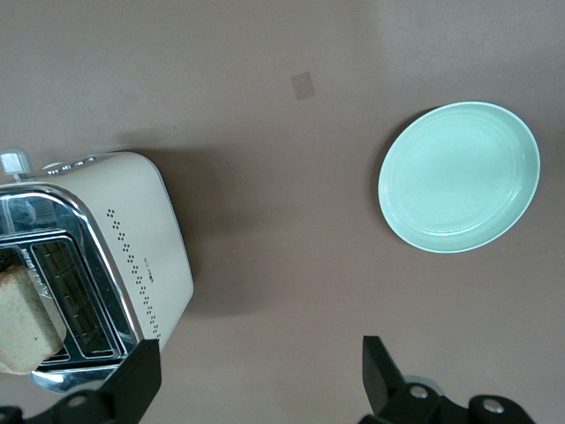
> Tell me how far into the scene pixel (x=372, y=342) sits, measured from the camera. (Unit: mm) Leave out the unit.
141
> Report the point-to-point distance between pixel (x=333, y=389) and pixel (x=327, y=325). (Unit: mm) Leave out the unit.
142
> Who's farther from the camera here, pixel (x=472, y=97) or pixel (x=333, y=389)?
pixel (x=333, y=389)
> What's the camera depth reading for pixel (x=327, y=325)? (Unit: mm) Leave out the unit.
556
> Pixel (x=69, y=167) to pixel (x=472, y=97), how far? (Unit: mm) Leave out the unit.
478
> If I'm looking through this camera, how far away is pixel (x=4, y=134)? (Unit: mm) Leave out the unit.
470
